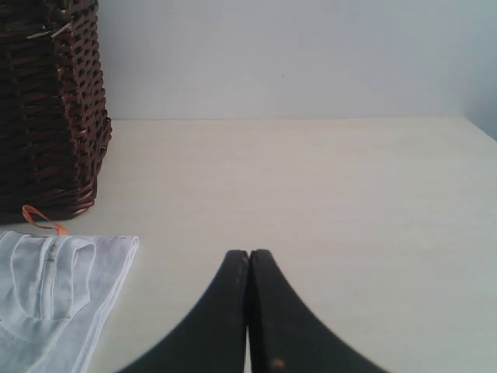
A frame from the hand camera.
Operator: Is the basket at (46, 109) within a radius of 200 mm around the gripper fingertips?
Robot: no
